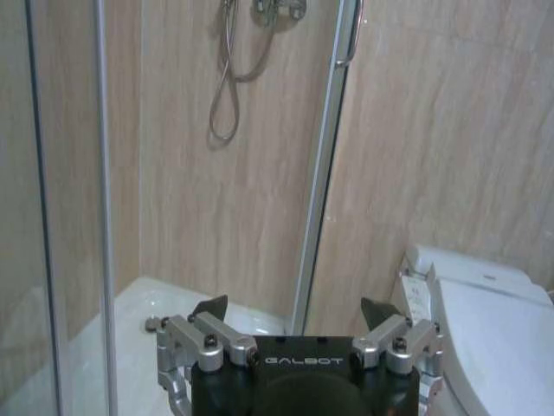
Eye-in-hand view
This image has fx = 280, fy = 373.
In this image, the depth of the point at (291,34) is roughly 1179 mm.
In this image, the depth of the point at (236,249) is roughly 1386 mm.
In this image, the depth of the point at (293,22) is roughly 1169 mm.
In this image, the depth of the point at (457,266) is roughly 1069 mm.
In this image, the depth of the point at (538,133) is roughly 1142 mm.
In this image, the depth of the point at (495,241) is roughly 1253 mm.
Measured point to point, the point at (31,346) and the point at (495,241) are 1634 mm apart.
From the lens, the point at (31,346) is about 622 mm away.
